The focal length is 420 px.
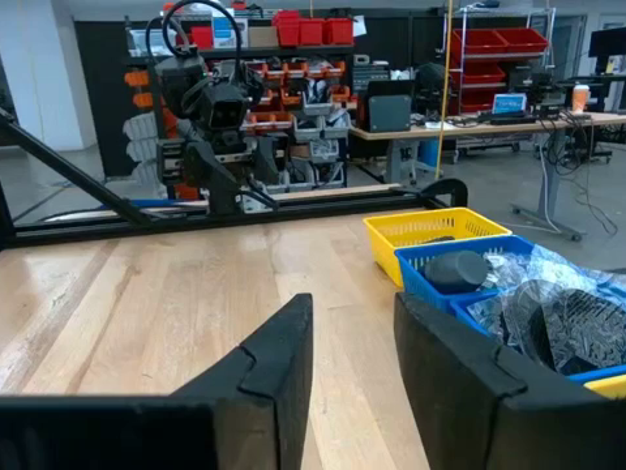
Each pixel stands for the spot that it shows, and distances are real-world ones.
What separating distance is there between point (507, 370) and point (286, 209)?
68.9 cm

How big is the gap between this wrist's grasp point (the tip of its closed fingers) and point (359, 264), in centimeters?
46.3

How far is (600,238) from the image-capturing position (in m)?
2.774

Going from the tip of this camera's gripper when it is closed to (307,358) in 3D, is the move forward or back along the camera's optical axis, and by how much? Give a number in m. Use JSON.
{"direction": "back", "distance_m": 0.024}

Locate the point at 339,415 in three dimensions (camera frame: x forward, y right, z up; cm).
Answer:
(31.8, 2.0, -13.7)

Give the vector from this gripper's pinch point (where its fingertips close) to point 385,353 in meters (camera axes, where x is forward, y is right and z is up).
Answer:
(0.279, 0.057, -0.090)

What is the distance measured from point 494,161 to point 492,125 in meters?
2.762

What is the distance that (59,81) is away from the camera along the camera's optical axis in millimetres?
4528

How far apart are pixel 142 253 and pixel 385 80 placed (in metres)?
1.974

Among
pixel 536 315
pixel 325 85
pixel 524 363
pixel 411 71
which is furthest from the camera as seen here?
pixel 411 71

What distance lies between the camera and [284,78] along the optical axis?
220.4 cm

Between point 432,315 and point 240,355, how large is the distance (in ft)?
0.138

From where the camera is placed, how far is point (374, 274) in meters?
0.537

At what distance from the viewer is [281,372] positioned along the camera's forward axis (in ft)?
0.209

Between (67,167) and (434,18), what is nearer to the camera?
(67,167)

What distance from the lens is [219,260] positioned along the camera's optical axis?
59.7 cm

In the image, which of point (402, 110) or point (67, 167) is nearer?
point (67, 167)

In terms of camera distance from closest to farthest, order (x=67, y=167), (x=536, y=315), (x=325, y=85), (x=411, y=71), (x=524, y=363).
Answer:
(x=524, y=363)
(x=536, y=315)
(x=67, y=167)
(x=325, y=85)
(x=411, y=71)

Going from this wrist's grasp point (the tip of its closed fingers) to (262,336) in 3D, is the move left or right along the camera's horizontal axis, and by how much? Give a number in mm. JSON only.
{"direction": "left", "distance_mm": 19}

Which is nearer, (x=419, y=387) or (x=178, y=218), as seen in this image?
(x=419, y=387)

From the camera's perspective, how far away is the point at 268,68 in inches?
86.63

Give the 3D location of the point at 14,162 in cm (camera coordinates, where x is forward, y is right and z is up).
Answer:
(502.6, -360.4, 87.4)

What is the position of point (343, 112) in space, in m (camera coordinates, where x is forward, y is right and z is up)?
(2.300, 0.165, 0.664)

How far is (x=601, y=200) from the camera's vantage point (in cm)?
350.2

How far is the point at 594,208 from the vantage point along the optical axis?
3.310 m

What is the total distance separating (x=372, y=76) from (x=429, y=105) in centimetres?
50.0

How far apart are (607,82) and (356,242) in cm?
545.7
